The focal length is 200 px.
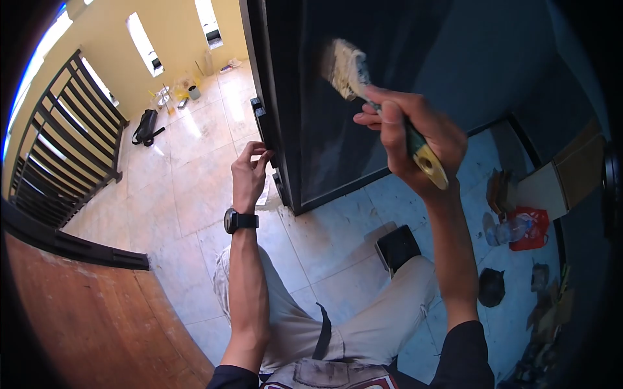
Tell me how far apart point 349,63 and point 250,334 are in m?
0.406

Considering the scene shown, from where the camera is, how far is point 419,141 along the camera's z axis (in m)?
0.134

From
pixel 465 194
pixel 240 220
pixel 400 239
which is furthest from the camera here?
pixel 465 194

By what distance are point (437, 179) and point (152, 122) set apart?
154.2 centimetres

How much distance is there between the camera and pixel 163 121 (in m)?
1.030

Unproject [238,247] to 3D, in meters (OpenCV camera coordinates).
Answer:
(-0.128, 0.098, 0.332)

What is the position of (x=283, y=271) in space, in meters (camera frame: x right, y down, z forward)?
(-0.108, 0.320, 0.761)

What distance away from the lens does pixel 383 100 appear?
0.135 meters

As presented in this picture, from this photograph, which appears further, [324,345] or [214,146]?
[214,146]

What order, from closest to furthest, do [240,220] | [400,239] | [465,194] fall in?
[240,220] → [400,239] → [465,194]

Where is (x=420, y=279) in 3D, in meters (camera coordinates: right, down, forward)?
(0.337, 0.265, 0.506)

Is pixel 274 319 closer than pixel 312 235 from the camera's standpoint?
Yes

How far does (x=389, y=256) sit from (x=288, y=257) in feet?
1.359

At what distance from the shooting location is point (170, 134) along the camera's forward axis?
1.016 m

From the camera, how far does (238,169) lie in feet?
1.228

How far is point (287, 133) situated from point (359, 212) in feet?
1.971

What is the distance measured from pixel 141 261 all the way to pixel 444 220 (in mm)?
1050

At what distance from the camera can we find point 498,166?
37.81 inches

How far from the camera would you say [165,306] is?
0.593 meters

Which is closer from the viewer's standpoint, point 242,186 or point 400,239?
point 242,186

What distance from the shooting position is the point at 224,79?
117.6 centimetres

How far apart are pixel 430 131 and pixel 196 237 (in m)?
0.931

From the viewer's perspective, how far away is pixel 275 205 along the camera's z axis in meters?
0.853
